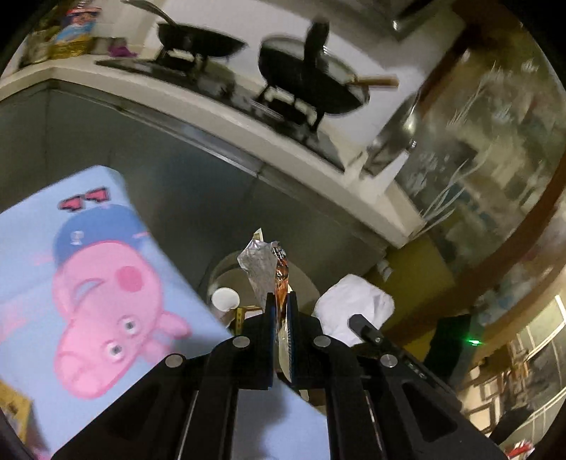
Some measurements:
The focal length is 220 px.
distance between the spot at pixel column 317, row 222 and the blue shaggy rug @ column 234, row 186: Not found
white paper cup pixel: column 225, row 298
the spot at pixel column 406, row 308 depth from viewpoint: 16.2 inches
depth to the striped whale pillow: No striped whale pillow visible
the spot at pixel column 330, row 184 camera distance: 15.5 inches
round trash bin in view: Yes
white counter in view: Yes
